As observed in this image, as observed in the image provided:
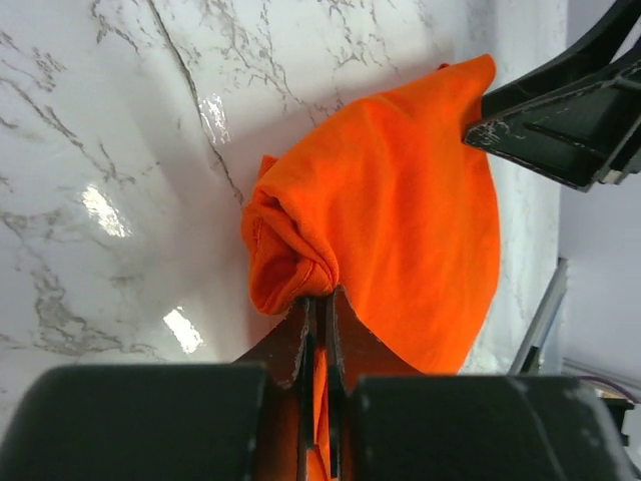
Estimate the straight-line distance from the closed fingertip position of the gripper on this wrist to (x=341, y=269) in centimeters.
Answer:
2.4

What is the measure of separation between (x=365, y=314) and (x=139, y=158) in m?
0.121

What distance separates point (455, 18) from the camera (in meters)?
0.263

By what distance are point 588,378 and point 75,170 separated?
0.979m

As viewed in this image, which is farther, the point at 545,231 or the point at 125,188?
the point at 545,231

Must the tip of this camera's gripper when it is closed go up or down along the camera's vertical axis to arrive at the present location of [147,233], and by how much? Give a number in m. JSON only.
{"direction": "up", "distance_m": 0.021}

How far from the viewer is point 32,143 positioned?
10.4 centimetres

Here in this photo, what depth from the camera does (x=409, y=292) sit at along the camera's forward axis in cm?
21.5

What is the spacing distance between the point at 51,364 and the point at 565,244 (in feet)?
2.601

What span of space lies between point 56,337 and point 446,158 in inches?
8.09

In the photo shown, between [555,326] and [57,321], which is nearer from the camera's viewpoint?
[57,321]

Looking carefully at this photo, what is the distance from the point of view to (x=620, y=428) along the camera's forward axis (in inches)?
18.22

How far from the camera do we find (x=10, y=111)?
0.326 ft

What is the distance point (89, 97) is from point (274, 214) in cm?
6.4

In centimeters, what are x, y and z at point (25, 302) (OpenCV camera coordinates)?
(-8.4, 1.7, 10.8)

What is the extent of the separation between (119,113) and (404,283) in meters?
0.154

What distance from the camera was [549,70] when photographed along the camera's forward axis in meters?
0.257

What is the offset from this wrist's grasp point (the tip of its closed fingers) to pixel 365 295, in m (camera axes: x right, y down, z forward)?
(0.020, 0.006, 0.038)

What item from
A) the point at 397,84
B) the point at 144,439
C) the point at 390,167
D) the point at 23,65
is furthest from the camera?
the point at 397,84

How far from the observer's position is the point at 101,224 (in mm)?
120

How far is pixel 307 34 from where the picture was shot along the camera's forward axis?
0.169 meters

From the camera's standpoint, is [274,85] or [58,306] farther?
[274,85]

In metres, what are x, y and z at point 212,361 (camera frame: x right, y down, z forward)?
(-0.046, 0.048, 0.160)

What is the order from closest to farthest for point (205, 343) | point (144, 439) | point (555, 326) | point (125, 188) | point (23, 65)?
point (144, 439) → point (23, 65) → point (125, 188) → point (205, 343) → point (555, 326)

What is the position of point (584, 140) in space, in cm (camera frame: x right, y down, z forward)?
(15.4, -6.1, 23.2)

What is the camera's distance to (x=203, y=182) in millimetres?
144

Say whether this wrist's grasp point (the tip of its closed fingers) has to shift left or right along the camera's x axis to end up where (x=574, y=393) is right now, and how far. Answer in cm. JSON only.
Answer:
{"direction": "right", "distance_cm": 2.3}
